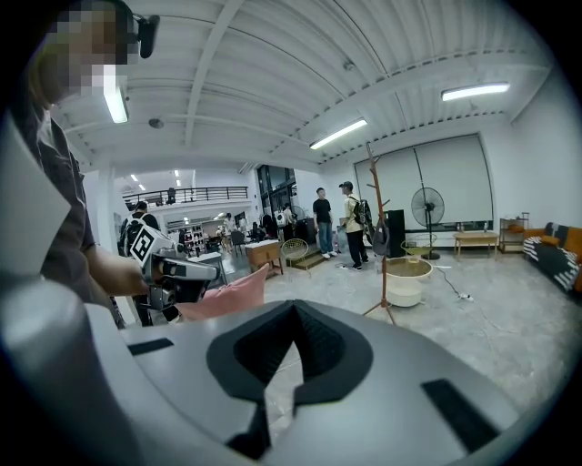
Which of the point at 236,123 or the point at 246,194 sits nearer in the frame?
the point at 236,123

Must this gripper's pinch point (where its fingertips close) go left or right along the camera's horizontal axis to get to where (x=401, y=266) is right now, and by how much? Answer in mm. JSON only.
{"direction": "right", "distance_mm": 1327}

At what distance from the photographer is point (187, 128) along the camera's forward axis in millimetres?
1405

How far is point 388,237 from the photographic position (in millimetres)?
1065

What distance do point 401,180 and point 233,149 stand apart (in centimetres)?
410.0

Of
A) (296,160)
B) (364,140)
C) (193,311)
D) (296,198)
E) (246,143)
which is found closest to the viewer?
(193,311)

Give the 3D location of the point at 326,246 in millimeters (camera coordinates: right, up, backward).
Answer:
(805, -310, -3465)

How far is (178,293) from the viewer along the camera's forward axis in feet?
0.72

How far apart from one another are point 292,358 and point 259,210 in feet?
17.52

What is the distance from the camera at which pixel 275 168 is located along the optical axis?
533.4 centimetres

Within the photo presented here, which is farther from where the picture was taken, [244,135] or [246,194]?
[246,194]

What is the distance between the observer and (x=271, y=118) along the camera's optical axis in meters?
1.92

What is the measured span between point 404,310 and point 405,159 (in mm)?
3523

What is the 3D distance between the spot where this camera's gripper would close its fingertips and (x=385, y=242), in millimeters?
1241

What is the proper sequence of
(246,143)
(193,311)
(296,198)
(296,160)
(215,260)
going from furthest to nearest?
(296,198)
(296,160)
(246,143)
(215,260)
(193,311)

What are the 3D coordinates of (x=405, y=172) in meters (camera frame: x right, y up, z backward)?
(2.819, 1.576, -2.775)

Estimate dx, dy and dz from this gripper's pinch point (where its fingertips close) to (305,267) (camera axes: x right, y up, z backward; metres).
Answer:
(0.242, -0.692, -2.933)

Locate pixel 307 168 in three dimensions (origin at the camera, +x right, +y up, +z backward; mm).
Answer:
(412, 2047, -4052)

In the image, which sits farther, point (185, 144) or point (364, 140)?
point (364, 140)

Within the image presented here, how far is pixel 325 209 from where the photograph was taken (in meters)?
3.33

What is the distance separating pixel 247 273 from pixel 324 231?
2065mm

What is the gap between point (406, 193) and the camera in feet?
9.41

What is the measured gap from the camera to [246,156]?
2743 mm

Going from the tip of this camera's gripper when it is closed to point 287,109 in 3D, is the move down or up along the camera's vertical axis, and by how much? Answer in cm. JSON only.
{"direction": "up", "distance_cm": 204.6}

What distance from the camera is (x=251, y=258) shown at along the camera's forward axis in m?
2.68

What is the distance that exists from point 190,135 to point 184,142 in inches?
21.35

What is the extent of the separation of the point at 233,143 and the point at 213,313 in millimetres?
3033
